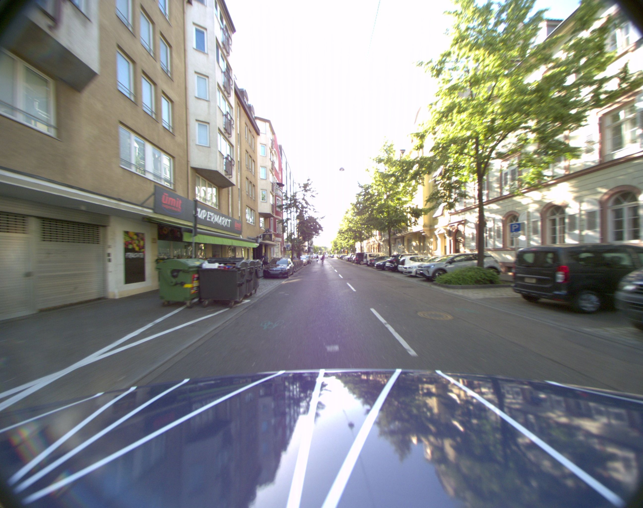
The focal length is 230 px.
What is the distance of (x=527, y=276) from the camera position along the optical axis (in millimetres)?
6634

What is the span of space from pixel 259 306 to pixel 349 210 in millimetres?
36867

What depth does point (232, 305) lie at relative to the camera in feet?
22.4

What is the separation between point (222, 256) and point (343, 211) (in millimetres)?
30116

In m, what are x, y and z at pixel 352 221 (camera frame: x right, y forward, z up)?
(5.57, 41.84, 6.39)

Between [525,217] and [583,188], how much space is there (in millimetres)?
3100

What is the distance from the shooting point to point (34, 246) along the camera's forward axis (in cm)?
612

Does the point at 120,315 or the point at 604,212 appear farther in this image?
the point at 604,212

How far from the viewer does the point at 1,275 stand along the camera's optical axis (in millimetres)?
5459

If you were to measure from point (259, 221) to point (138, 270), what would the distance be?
18.0 metres

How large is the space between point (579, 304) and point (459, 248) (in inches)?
675

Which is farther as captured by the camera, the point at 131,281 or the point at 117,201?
the point at 131,281

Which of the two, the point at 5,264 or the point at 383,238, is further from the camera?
the point at 383,238

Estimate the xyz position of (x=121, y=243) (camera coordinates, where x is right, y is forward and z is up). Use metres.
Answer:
(-7.42, 8.33, 0.46)

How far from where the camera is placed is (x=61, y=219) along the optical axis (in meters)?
6.60

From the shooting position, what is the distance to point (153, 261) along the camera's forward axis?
32.4 feet

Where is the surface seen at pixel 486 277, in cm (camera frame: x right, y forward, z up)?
(749, 1036, -97)

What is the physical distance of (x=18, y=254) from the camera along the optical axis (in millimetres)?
5756

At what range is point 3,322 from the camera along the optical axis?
5463 mm

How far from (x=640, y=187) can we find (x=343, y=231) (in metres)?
34.6

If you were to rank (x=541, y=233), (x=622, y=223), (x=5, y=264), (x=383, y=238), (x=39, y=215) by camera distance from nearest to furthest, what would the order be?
(x=5, y=264) → (x=39, y=215) → (x=622, y=223) → (x=541, y=233) → (x=383, y=238)

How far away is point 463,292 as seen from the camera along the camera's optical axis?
32.7 ft

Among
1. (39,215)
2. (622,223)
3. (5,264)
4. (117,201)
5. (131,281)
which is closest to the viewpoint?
(5,264)
